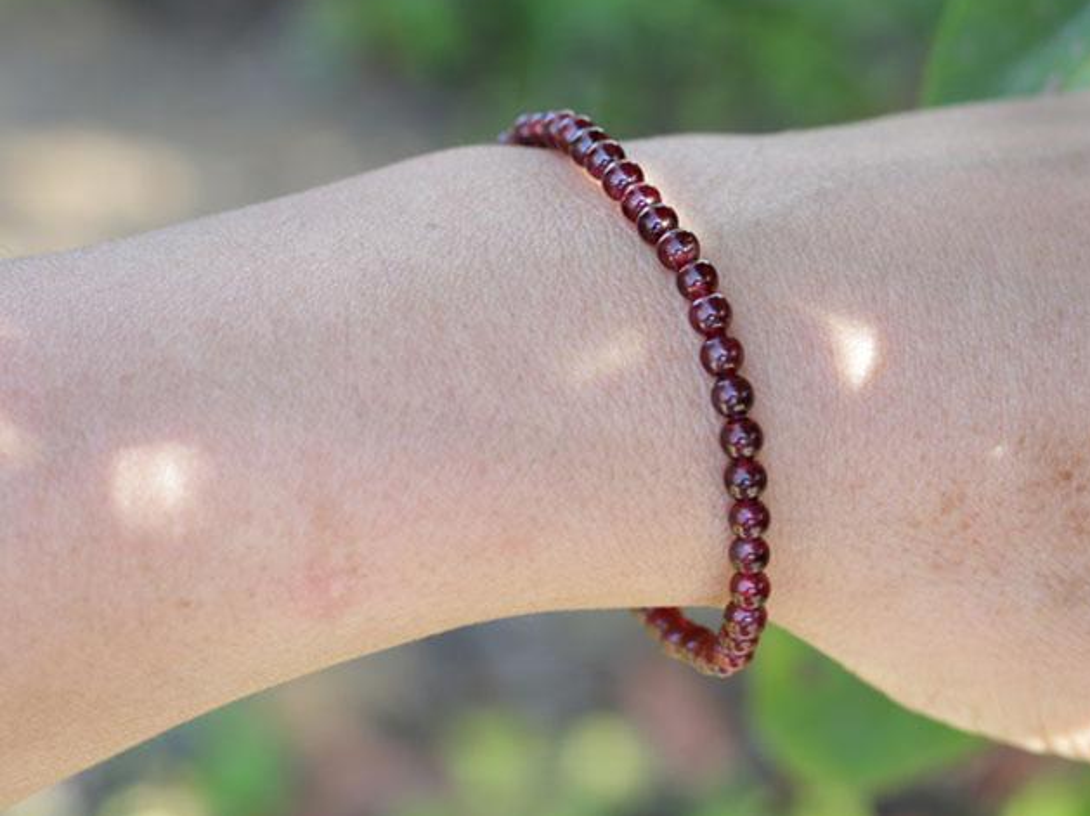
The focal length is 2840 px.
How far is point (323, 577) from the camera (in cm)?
28.5
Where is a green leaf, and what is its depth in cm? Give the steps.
Pixel: (841, 723)
Edges: (752, 681), (950, 764)
Span in pixels = √((950 - 752)² + (764 - 681)²) = 215 px
Physical span ≈ 2.6 cm
Depth = focal length × physical span / span in pixels = 2840 × 2.6 / 215 = 34.3 cm
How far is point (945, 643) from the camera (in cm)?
30.3
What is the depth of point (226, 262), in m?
0.30
